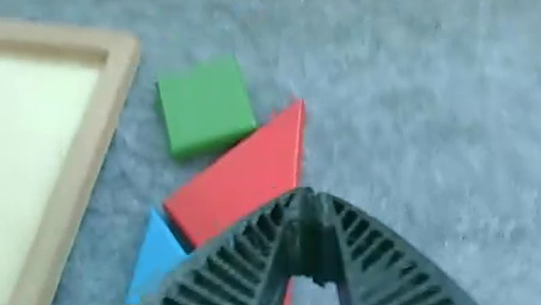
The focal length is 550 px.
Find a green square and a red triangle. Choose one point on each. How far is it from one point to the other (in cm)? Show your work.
Green square: at (204, 101), depth ~ 22.2 cm
Red triangle: at (260, 168), depth ~ 20.7 cm
Gap across the image ~ 3.6 cm
Depth gap = 22.2 - 20.7 = 1.5 cm
Distance = sqrt(gap across the image**2 + depth gap**2) = sqrt(3.6**2 + 1.5**2) = 3.9 cm
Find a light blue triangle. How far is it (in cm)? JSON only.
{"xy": [160, 254], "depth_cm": 19.0}
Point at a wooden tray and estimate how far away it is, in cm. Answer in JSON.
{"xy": [35, 92], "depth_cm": 22.6}
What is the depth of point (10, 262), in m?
0.190
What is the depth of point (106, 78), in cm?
22.4
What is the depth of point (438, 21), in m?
0.269
